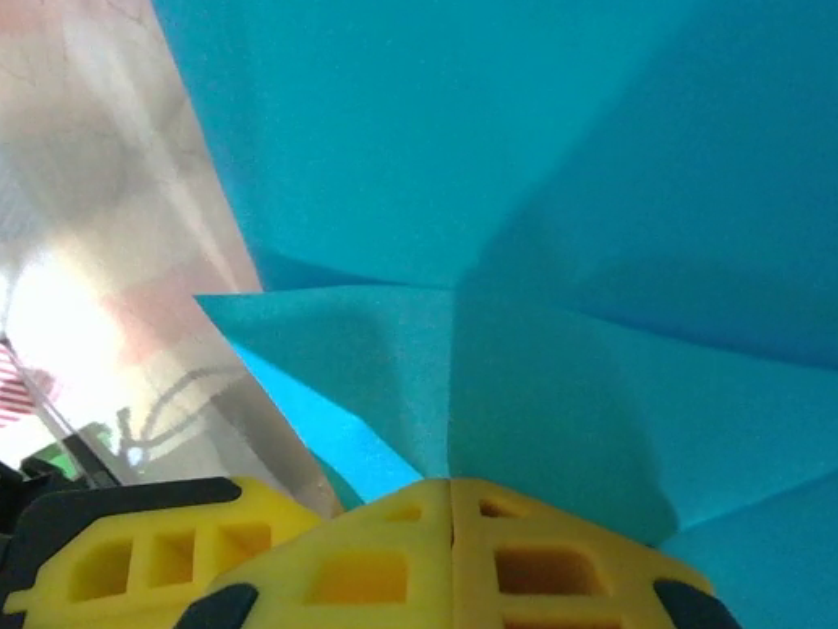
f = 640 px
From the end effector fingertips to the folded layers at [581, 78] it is 67 millimeters.
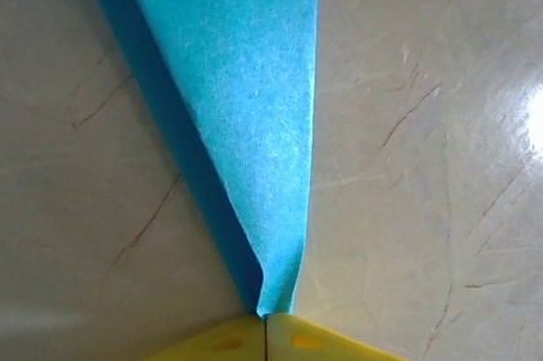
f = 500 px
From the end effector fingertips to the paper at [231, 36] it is 56 millimeters.
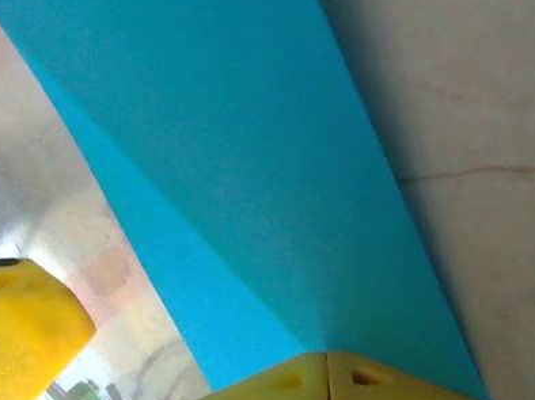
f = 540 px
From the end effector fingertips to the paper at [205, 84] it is 55 millimeters.
